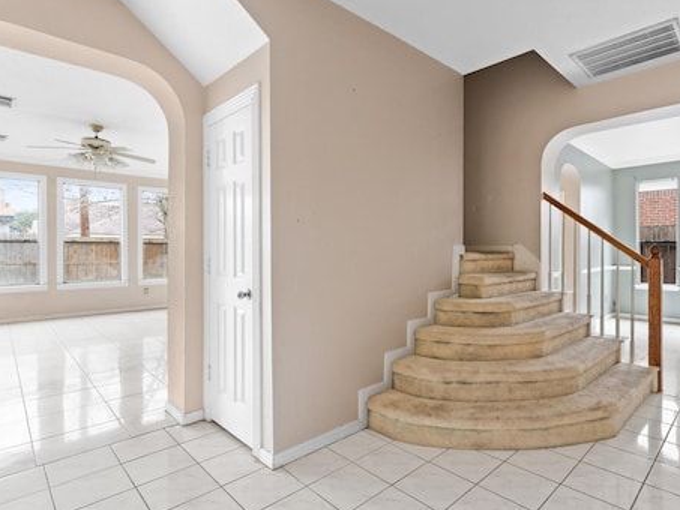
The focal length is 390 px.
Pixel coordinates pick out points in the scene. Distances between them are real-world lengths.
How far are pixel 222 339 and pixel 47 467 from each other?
119 centimetres

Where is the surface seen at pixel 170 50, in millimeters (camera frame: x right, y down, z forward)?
(-1146, -1416, 2851)

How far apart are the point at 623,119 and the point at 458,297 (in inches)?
83.7

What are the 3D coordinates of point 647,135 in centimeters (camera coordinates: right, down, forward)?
(434, -168, 504)

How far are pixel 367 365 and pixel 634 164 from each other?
22.3 feet

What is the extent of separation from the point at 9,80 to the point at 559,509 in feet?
18.6

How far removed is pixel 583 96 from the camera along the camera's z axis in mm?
3341

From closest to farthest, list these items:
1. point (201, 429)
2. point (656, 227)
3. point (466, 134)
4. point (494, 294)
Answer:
point (201, 429) < point (494, 294) < point (466, 134) < point (656, 227)

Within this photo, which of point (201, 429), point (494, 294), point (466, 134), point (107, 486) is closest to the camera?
point (107, 486)

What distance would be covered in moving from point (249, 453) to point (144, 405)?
1.37 metres

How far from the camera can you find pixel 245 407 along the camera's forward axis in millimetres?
2615

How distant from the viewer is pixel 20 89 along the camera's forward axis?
439 centimetres

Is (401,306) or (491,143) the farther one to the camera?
(491,143)

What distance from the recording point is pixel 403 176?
3.14 metres

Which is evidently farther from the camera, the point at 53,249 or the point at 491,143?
the point at 53,249

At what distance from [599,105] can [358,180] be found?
2.35m

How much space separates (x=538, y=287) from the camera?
373 centimetres

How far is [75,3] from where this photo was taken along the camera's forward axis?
2.50 m

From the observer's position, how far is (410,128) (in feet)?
10.6

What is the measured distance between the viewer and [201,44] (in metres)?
2.66

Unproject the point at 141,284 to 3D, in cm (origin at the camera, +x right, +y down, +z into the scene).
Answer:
(-400, 60, 853)

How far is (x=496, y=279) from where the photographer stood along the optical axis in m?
3.44

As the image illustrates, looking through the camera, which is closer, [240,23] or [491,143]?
[240,23]
